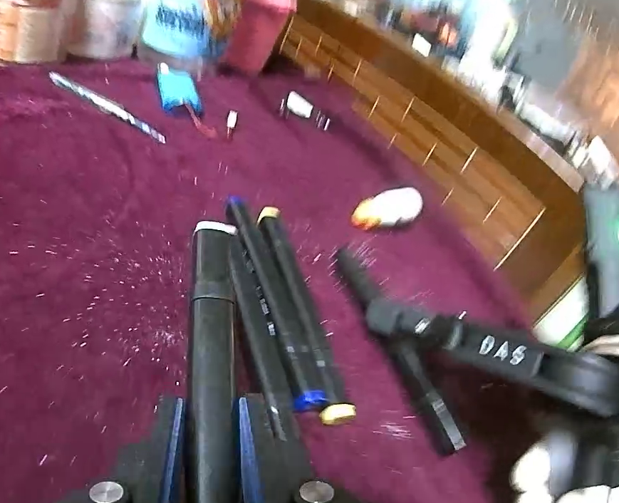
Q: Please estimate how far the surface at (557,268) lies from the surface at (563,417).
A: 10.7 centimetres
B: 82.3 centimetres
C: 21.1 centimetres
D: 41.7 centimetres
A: B
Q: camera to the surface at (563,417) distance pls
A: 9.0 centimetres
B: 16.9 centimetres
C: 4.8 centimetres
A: B
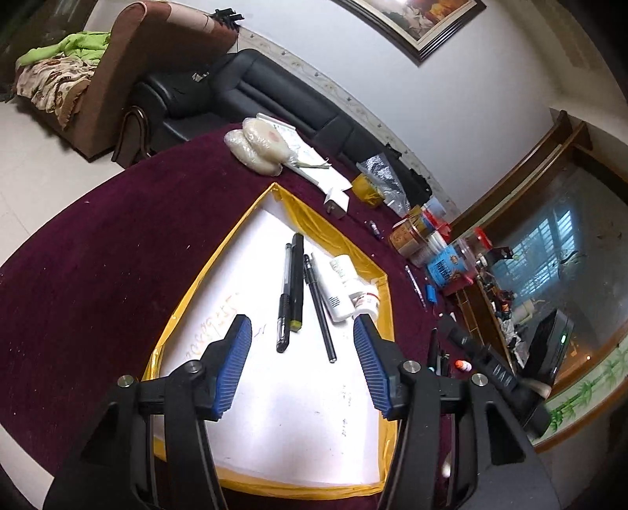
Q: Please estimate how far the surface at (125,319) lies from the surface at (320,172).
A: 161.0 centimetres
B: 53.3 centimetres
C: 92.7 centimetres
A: B
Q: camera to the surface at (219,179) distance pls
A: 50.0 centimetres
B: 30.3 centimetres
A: B
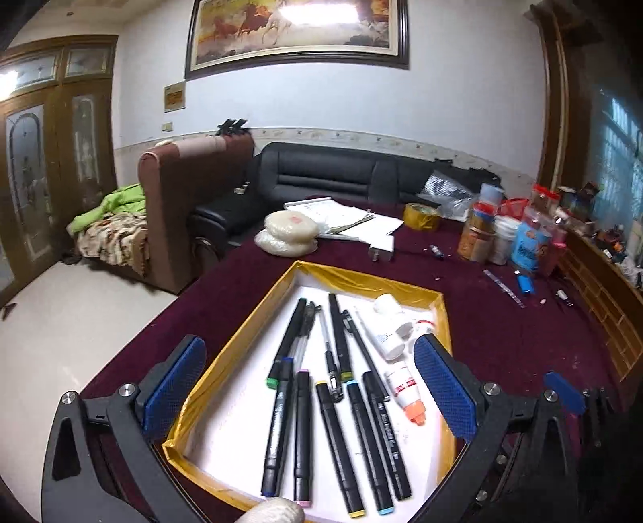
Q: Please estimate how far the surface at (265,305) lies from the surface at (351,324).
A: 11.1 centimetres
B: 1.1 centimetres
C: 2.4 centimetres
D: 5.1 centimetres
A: A
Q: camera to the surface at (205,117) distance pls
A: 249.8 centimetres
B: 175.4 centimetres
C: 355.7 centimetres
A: B
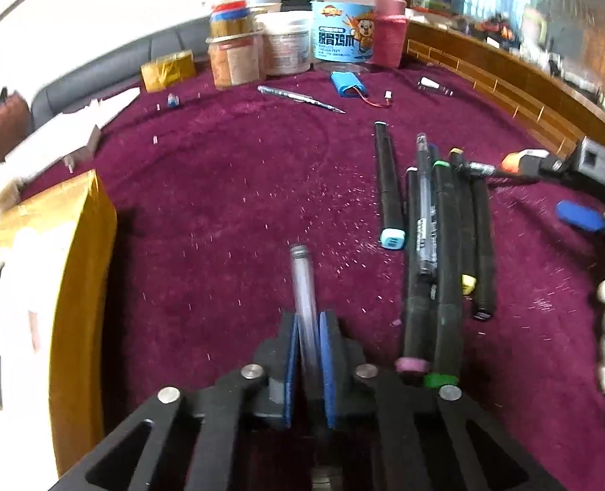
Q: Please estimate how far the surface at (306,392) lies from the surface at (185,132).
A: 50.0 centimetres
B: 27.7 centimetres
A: B
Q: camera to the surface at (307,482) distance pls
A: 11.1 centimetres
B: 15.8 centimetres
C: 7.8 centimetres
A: C
